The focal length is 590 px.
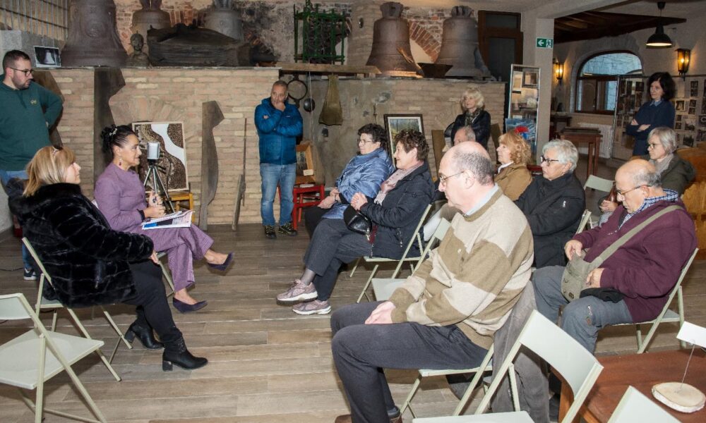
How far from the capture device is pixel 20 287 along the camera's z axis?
15.7 feet

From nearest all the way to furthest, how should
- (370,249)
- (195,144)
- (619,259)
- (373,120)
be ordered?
(619,259), (370,249), (195,144), (373,120)

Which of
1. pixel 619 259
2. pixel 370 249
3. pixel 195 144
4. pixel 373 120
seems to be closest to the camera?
pixel 619 259

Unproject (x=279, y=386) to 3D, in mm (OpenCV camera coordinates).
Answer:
(-405, 964, 3234)

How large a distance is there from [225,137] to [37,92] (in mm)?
2068

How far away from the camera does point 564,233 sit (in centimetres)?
374

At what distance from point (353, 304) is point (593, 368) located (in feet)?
4.17

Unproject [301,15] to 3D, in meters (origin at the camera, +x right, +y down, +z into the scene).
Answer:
(-0.92, -3.48, 10.41)

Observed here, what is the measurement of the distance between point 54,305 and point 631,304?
2.99 m

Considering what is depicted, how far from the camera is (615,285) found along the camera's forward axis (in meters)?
2.85

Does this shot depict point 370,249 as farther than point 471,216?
Yes

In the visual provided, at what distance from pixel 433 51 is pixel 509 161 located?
7451 mm

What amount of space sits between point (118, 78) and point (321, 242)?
3823mm

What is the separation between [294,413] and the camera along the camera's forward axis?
297 cm

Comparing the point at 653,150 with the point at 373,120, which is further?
the point at 373,120

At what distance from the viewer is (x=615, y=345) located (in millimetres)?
3799

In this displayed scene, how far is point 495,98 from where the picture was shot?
857 cm

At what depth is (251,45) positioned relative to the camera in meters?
7.13

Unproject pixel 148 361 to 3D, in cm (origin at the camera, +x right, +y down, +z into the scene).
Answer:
(-123, 90, 354)

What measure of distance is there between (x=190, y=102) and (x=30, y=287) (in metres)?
2.79

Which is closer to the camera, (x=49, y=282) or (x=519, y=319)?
(x=519, y=319)

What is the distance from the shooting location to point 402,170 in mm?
3975

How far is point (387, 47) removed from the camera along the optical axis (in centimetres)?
943
